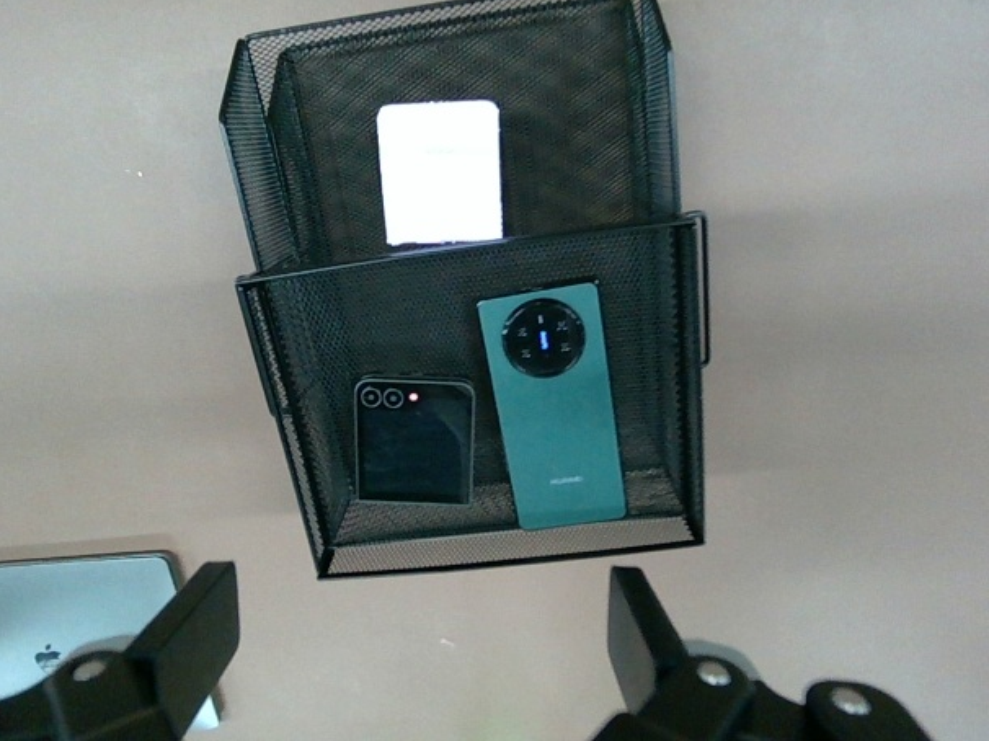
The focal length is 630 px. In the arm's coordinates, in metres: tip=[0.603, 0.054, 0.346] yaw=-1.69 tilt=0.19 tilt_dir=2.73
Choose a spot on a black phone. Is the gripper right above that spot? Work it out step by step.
Black phone: pixel (413, 423)
Going straight down, the gripper lands at: (476, 298)
Offset right in the picture ≈ -0.039 m
Offset up in the picture ≈ -0.063 m
Picture right, in the arm's axes = (cos(yaw), sin(yaw)) = (cos(-1.69), sin(-1.69)) = (-0.119, -0.993)
Picture up, in the arm's axes = (-sin(yaw), cos(yaw)) = (0.993, -0.119)
Move = offset right × picture right + offset up × picture up = -0.039 × (-0.119, -0.993) + (-0.063) × (0.993, -0.119) = (-0.058, 0.046) m
New position = tip + move = (0.603, 0.054) + (-0.058, 0.046) = (0.545, 0.100) m
Distance to move = √((-0.058)² + 0.046²) = 0.074 m
Lined up (within 0.02 m)? 0.074 ≥ 0.02, so no
